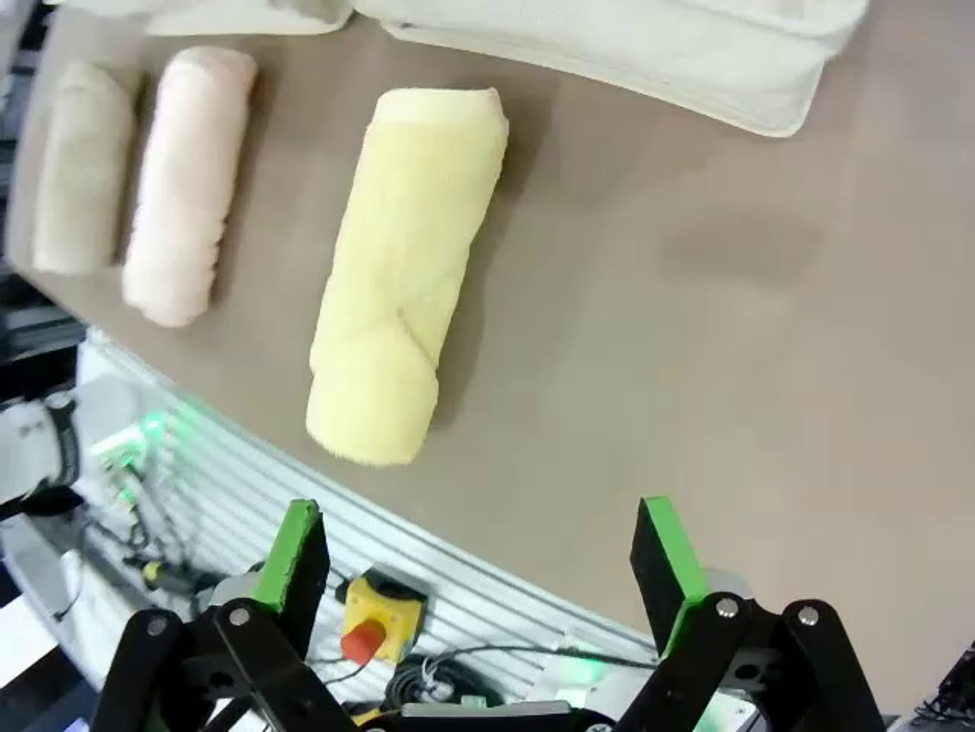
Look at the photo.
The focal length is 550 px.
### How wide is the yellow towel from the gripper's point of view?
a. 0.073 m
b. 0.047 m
a

